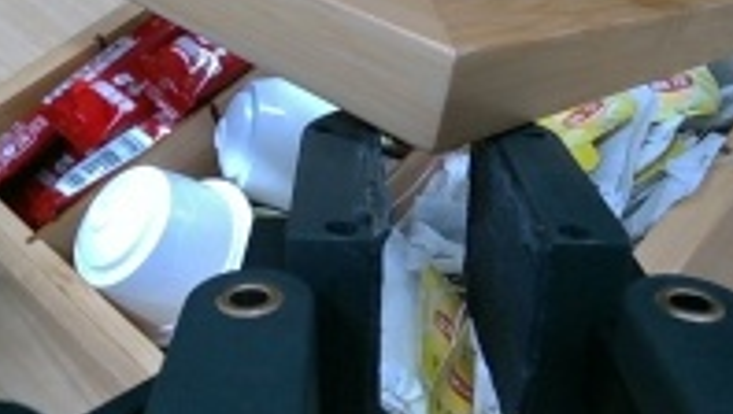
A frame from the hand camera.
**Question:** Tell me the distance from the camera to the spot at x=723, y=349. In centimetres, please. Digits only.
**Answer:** 6.6

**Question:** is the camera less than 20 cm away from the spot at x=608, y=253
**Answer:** Yes

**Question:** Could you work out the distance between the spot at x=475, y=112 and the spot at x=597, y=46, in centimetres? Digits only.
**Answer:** 2.4

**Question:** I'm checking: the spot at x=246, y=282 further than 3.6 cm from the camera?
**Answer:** Yes

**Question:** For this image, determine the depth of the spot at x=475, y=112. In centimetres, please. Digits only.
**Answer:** 8.9

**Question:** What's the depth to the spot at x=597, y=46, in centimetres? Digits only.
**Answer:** 10.3

